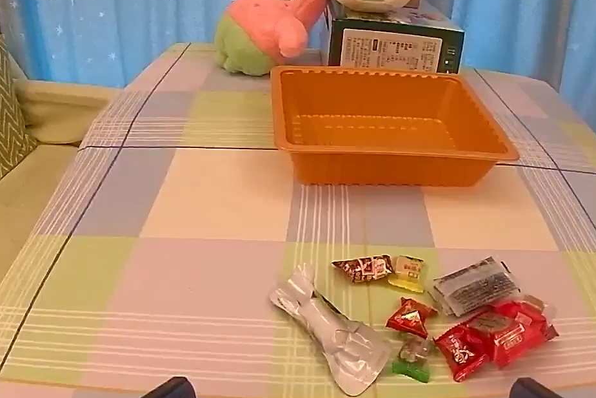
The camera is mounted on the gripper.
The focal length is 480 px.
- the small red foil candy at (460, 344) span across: 0.032 m
